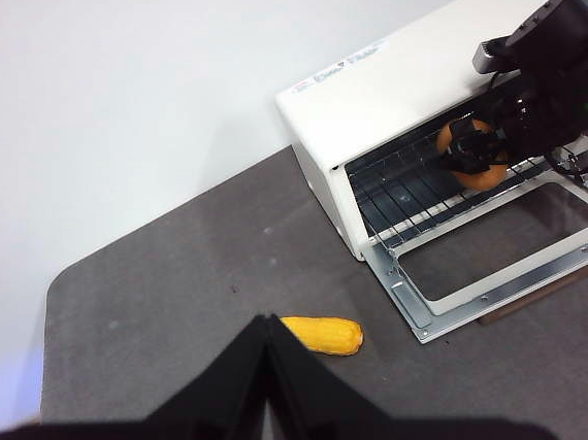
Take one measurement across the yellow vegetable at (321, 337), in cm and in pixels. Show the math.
Real span: about 4.2 cm
Edges: (321, 351), (322, 317)
Span in pixels = sqrt((322 - 321)^2 + (351 - 317)^2) = 34 px
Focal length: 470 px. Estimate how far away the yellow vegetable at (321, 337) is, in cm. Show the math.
Distance from the camera = focal length * real span / span in pixels = 470 * 4.2 / 34 = 58.1 cm
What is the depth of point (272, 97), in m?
0.860
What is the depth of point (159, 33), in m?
0.732
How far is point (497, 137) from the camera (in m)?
0.488
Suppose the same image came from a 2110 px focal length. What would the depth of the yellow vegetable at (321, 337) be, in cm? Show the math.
Distance from the camera = focal length * real span / span in pixels = 2110 * 4.2 / 34 = 260.6 cm
